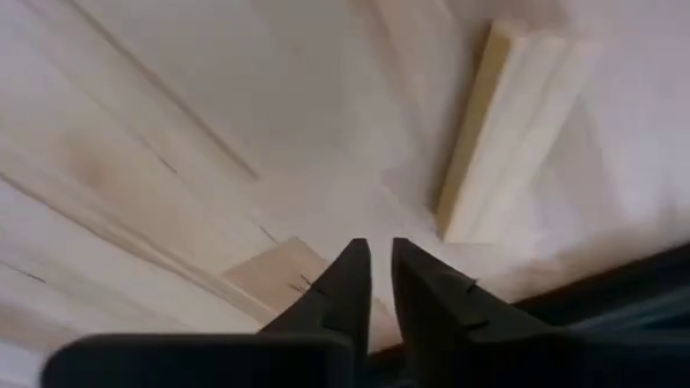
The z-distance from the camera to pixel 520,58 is 11 cm.
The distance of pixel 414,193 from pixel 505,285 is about 9 cm.
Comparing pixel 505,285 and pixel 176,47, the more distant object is pixel 505,285.
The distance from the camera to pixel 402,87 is 12 cm.
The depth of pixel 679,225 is 17 cm.
